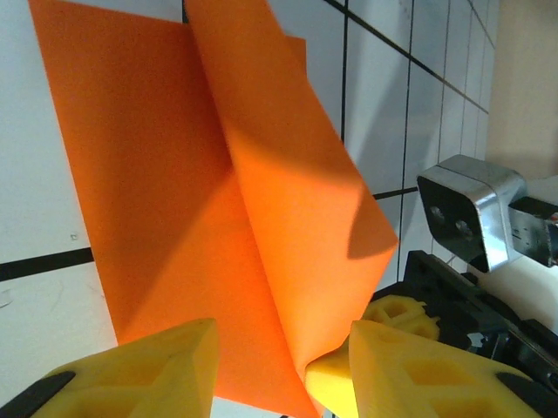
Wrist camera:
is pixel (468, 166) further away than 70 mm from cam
yes
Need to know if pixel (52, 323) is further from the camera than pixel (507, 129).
no
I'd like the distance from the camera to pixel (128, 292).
98 mm
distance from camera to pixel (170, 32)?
100 mm
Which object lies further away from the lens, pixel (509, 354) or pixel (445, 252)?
pixel (445, 252)
